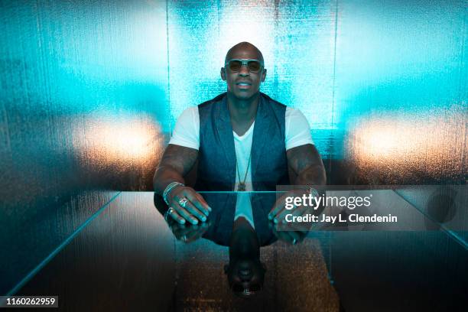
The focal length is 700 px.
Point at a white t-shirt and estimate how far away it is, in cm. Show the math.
Pixel: (242, 141)
Edge pixels: (170, 138), (311, 138)
Span in the image = 311 - 170 = 141 px
Physical span: about 52.0 cm
Distance from the camera = focal length * physical span / span in the image = 700 * 52.0 / 141 = 258.2 cm
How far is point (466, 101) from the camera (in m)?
1.95
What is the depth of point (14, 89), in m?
1.77
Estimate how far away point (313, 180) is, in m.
2.34
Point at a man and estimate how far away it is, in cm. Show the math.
Pixel: (237, 143)
Edge pixels: (165, 199), (283, 105)
Span in the image = sqrt((283 - 165)^2 + (199 - 105)^2) = 151 px
Physical span: about 55.8 cm
Distance from the camera = focal length * physical span / span in the image = 700 * 55.8 / 151 = 258.7 cm
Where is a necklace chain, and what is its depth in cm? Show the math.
Pixel: (243, 183)
Edge pixels: (239, 190), (251, 147)
Span in the image = sqrt((251 - 239)^2 + (190 - 147)^2) = 45 px
Physical span: about 16.2 cm
Distance from the camera = focal length * physical span / span in the image = 700 * 16.2 / 45 = 252.0 cm
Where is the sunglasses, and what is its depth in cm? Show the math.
Pixel: (246, 63)
Edge pixels: (224, 64), (262, 65)
Span in the image = sqrt((262 - 224)^2 + (65 - 64)^2) = 38 px
Physical span: about 13.8 cm
Distance from the camera = focal length * physical span / span in the image = 700 * 13.8 / 38 = 254.2 cm
